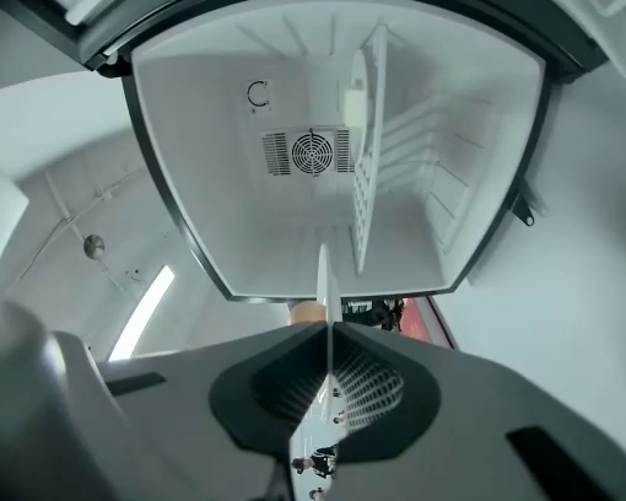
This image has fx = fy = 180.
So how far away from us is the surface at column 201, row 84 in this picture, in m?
0.183 m
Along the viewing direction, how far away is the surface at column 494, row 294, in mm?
239 mm
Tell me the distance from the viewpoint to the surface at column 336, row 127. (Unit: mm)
307 mm
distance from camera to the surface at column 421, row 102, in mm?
249 mm
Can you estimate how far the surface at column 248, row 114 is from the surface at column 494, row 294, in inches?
22.2 in
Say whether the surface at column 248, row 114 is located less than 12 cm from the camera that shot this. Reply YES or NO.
NO
